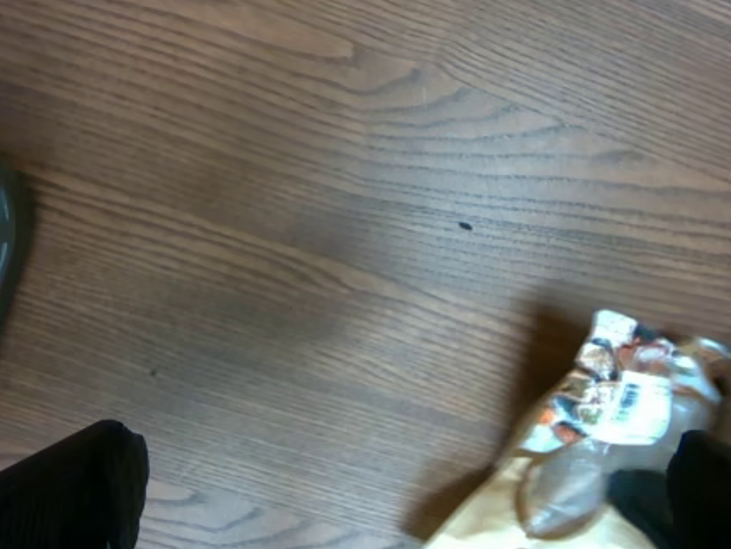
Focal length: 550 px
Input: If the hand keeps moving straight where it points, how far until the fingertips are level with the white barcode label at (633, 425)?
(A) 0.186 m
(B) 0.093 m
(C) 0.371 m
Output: (A) 0.186 m
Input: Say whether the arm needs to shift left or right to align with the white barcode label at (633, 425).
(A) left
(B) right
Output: (B) right
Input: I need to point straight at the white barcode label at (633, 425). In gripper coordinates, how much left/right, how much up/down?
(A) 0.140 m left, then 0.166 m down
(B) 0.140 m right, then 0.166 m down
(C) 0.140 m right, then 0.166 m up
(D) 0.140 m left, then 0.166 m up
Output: (B) 0.140 m right, then 0.166 m down
